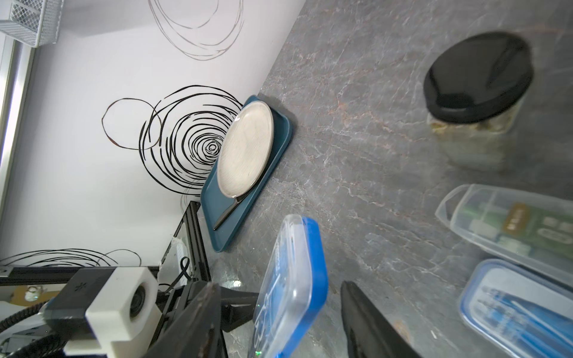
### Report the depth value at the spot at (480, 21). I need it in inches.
7.8 in

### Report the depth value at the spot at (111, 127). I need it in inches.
18.0 in

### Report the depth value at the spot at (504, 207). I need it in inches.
5.8 in

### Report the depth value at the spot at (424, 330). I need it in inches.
6.7 in

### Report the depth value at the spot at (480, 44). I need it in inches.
4.0 in

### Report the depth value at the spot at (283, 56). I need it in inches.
17.8 in

